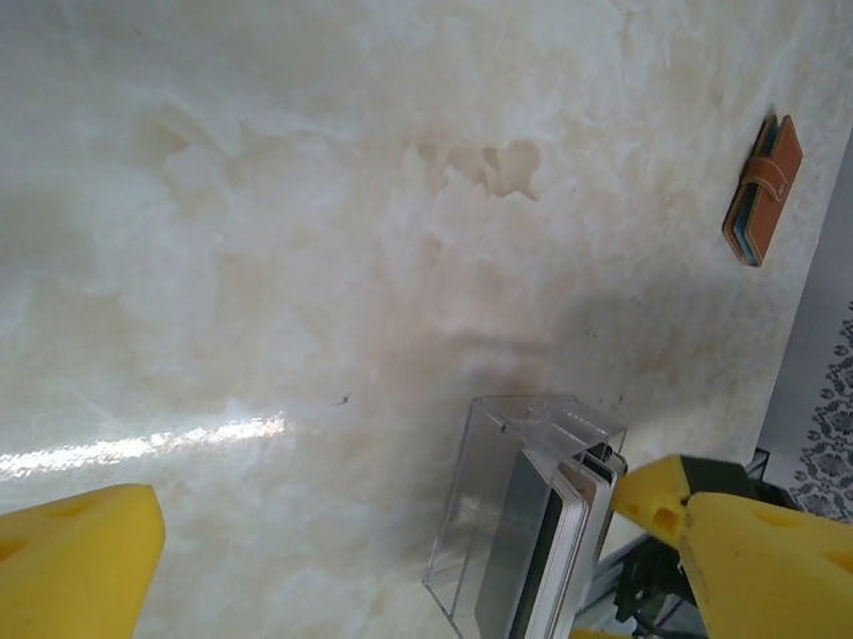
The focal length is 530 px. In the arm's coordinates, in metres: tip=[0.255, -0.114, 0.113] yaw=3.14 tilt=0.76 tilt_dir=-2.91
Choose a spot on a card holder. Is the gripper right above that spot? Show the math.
Card holder: at (768, 173)
Spot straight below the gripper: (203, 361)
Error right in the picture ≈ 0.436 m
Error up in the picture ≈ 0.055 m
Picture right, in the arm's axes = (cos(yaw), sin(yaw)) = (cos(3.14), sin(3.14)) = (-1.000, 0.002)
Picture up, in the arm's axes = (-sin(yaw), cos(yaw)) = (-0.002, -1.000)
Move = error right × picture right + error up × picture up = 0.436 × (-1.000, 0.002) + 0.055 × (-0.002, -1.000) = (-0.436, -0.054) m
New position = tip + move = (0.255, -0.114) + (-0.436, -0.054) = (-0.181, -0.168) m
Distance to move = √((-0.436)² + (-0.054)²) = 0.439 m
Lined up (within 0.02 m)? 0.439 ≥ 0.02, so no
